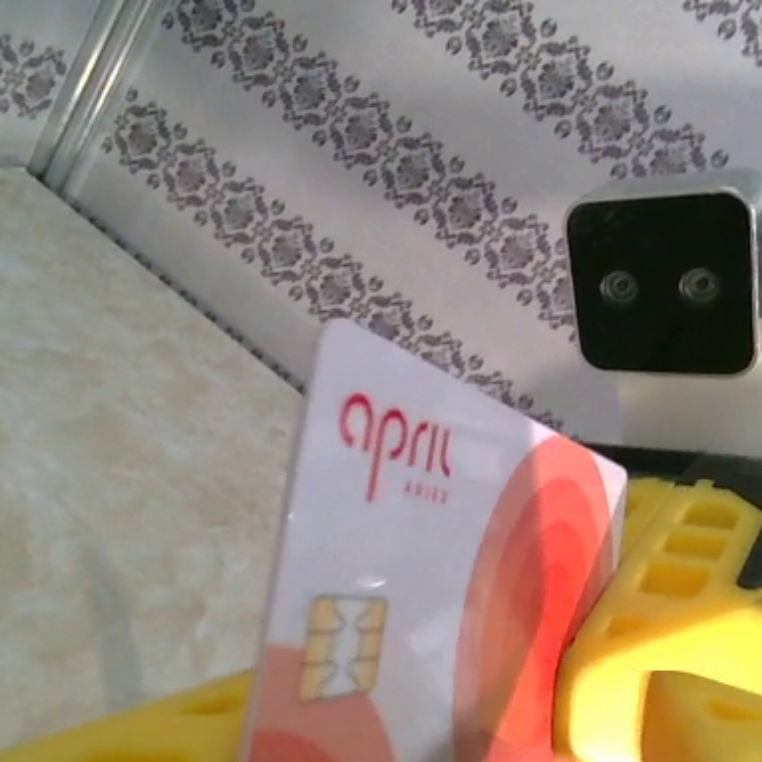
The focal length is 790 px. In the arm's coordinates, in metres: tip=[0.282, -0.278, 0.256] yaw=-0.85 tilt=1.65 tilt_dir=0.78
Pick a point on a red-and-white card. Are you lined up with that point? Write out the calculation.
Red-and-white card: at (450, 536)
Where the gripper would land if lowered straight down: (473, 708)
Gap right in the image ~ -0.016 m
Gap up in the image ~ -0.002 m
Image right, in the arm's axes = (cos(yaw), sin(yaw)) = (cos(-0.85), sin(-0.85)) = (0.660, -0.751)
Image up, in the arm's axes = (-sin(yaw), cos(yaw)) = (0.751, 0.660)
Move = gap right * image right + gap up * image up = -0.016 * (0.660, -0.751) + (-0.002) * (0.751, 0.660) = (-0.012, 0.011) m
New position = tip + move = (0.282, -0.278) + (-0.012, 0.011) = (0.270, -0.267) m
Length of the move = sqrt((-0.012)**2 + 0.011**2) = 0.016 m
Lined up (within 0.02 m)? 0.016 < 0.02, so yes
